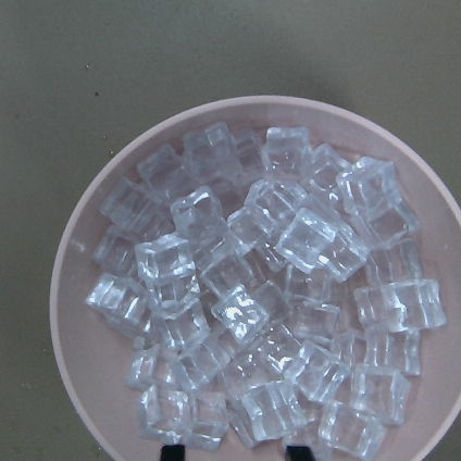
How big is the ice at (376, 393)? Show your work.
True size ≈ 2.6 cm
Opposite edges: (351, 389), (405, 398)
Size in the image = √((405 - 351)² + (398 - 389)²) = 55 px
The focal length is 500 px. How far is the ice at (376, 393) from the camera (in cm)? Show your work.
Depth = focal length × true size / size in the image = 500 × 2.6 / 55 = 23.6 cm
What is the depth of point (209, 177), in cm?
26.3
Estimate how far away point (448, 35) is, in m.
0.313
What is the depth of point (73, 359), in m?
0.242
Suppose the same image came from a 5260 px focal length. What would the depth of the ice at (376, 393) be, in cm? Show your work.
Depth = focal length × true size / size in the image = 5260 × 2.6 / 55 = 248.7 cm
